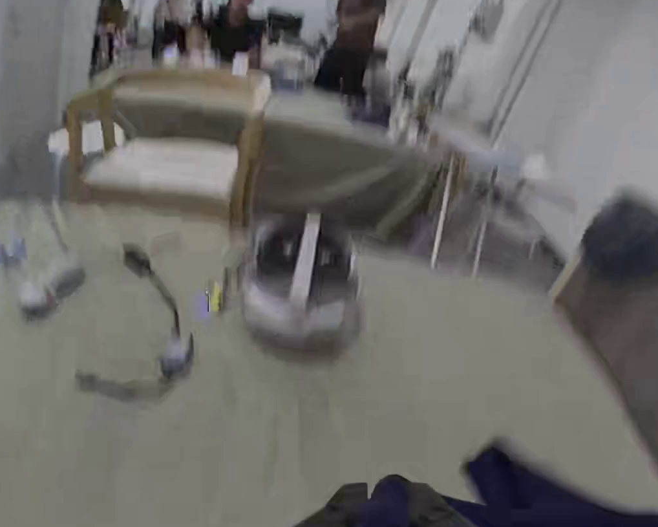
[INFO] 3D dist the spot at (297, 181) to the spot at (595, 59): 288.3 centimeters.
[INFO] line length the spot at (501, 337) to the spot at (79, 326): 83.1 centimeters.
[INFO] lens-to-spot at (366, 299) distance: 73.9 centimeters.
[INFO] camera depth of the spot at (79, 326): 49.9 centimeters.
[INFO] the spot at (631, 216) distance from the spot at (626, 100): 234.7 centimeters.
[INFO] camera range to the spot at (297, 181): 186.8 centimeters.
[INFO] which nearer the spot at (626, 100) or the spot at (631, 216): The spot at (631, 216).
